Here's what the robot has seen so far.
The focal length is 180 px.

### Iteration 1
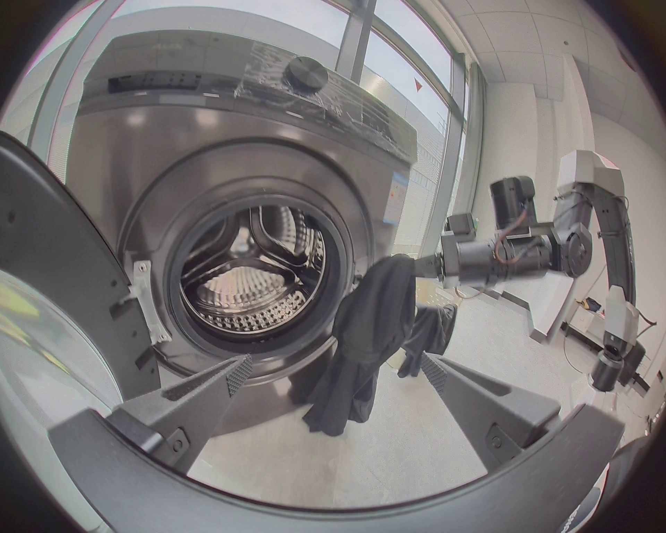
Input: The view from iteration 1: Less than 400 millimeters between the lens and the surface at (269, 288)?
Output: No

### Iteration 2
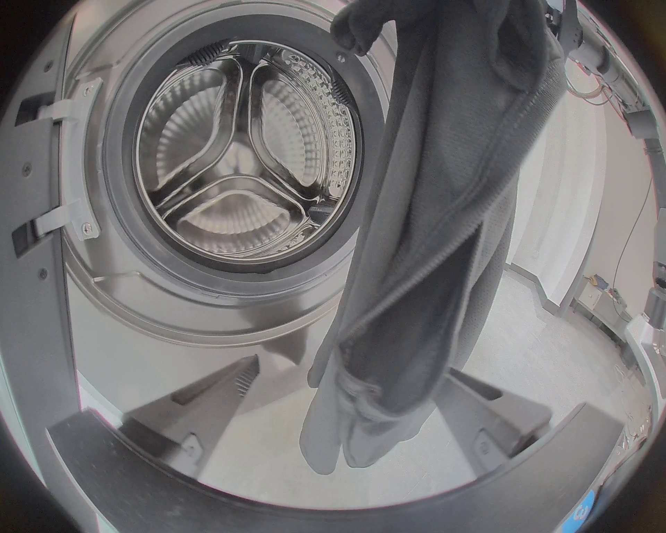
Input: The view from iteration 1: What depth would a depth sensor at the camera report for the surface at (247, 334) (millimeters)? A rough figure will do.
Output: 367 millimeters, roughly.
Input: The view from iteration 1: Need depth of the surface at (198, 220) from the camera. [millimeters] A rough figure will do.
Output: Roughly 184 millimeters from the viewpoint.
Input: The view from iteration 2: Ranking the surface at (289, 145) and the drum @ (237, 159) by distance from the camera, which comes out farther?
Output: The surface at (289, 145) is farther.
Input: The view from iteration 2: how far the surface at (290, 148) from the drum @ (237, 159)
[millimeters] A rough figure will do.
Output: I'd say 139 millimeters.
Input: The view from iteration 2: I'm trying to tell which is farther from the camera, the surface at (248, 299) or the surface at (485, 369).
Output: The surface at (485, 369) is deeper.
